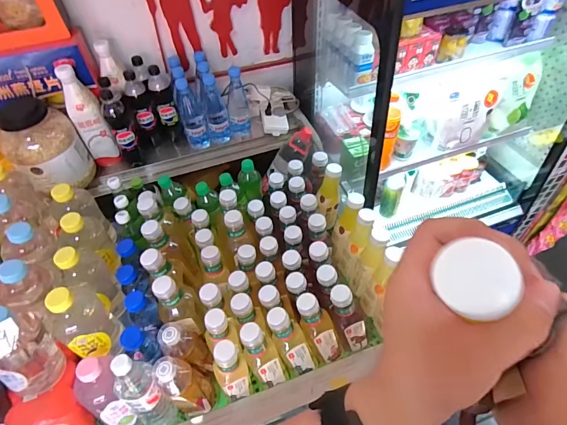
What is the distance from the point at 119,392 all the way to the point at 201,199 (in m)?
0.470

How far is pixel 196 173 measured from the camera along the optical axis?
1.209 meters

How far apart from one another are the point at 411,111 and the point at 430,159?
180 millimetres

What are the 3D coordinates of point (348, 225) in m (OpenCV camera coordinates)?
(0.157, 0.031, 0.879)

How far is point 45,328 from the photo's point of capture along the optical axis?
64.3 cm

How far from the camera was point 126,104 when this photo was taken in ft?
3.370

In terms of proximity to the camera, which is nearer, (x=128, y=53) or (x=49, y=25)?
(x=49, y=25)

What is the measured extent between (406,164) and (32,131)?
107.2 cm

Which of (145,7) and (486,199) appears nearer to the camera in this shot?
(145,7)

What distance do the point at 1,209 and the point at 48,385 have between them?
35.7 centimetres

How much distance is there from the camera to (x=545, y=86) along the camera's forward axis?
1.271 m

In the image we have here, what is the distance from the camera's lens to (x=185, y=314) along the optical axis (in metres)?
0.745

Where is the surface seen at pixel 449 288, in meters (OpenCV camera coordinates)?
(0.086, 0.039, 0.186)

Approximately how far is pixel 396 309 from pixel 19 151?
990 millimetres

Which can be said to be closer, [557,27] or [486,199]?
[557,27]

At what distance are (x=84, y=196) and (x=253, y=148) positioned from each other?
532 mm

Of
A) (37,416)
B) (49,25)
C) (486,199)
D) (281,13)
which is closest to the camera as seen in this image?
(37,416)

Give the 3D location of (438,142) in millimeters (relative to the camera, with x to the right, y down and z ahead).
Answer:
(502, -227, 1164)

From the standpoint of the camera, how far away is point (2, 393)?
25.53 inches

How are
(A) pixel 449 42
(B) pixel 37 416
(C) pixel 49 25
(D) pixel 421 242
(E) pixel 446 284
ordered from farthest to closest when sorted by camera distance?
1. (A) pixel 449 42
2. (C) pixel 49 25
3. (B) pixel 37 416
4. (D) pixel 421 242
5. (E) pixel 446 284

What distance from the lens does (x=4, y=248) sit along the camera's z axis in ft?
2.307

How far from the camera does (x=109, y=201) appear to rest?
0.889 meters

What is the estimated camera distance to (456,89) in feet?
3.413
